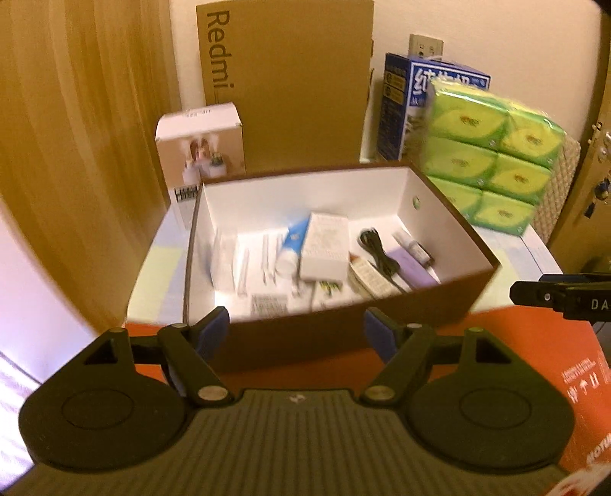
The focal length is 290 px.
the box seen at column 305, row 191 distance from viewpoint = 43.9cm
distance between the box seen at column 305, row 191 and the surface at column 165, row 20 = 46.5cm
distance from camera to the surface at column 125, row 131 = 34.9cm
the surface at column 130, row 84 ↔ the surface at column 314, row 115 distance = 33.1cm
point-to-point distance the surface at column 166, row 282–the door seen at column 76, row 153 = 23.4cm
